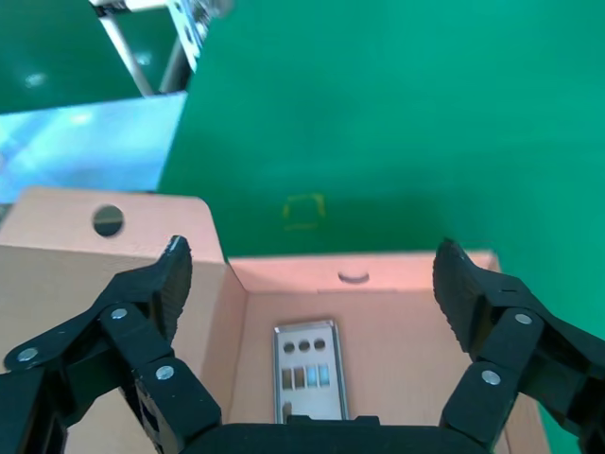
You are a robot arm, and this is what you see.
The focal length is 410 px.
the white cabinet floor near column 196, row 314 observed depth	can't see any white cabinet floor
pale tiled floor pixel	can't see any pale tiled floor
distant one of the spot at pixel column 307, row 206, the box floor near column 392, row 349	the spot at pixel column 307, row 206
